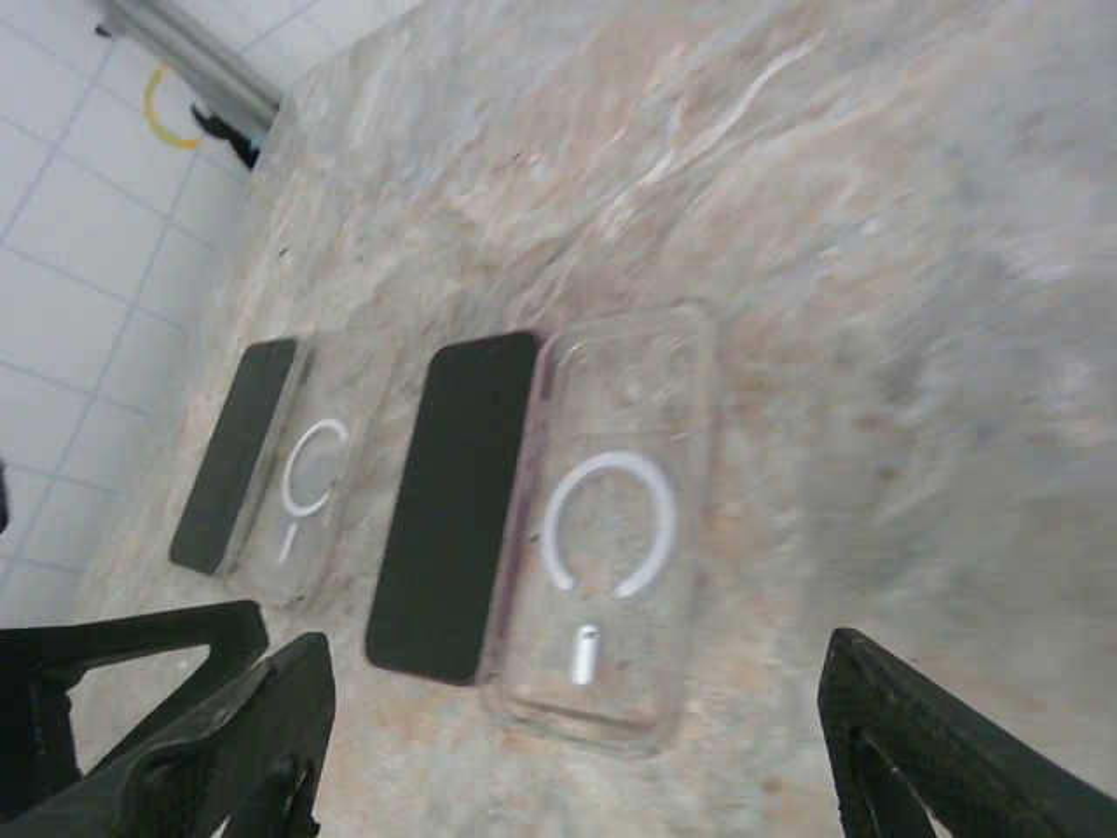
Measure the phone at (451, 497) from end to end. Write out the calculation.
Actual size ≈ 14.4 cm
Endpoints: (418, 673), (481, 339)
Size in pixels = √((481 - 418)² + (673 - 339)²) = 340 px
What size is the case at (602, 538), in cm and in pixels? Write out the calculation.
Actual size ≈ 16.0 cm
Endpoints: (574, 738), (635, 313)
Size in pixels = √((635 - 574)² + (738 - 313)²) = 429 px
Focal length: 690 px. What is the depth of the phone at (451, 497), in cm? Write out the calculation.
Depth = focal length · actual size / size in pixels = 690 · 14.4 / 340 = 29.2 cm
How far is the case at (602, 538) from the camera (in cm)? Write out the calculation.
Depth = focal length · actual size / size in pixels = 690 · 16.0 / 429 = 25.7 cm
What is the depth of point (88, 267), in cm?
55.6
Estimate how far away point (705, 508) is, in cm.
22.9
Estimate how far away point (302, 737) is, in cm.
8.5
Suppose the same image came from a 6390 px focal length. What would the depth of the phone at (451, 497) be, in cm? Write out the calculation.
Depth = focal length · actual size / size in pixels = 6390 · 14.4 / 340 = 270.6 cm
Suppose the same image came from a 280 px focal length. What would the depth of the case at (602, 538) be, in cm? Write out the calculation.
Depth = focal length · actual size / size in pixels = 280 · 16.0 / 429 = 10.4 cm
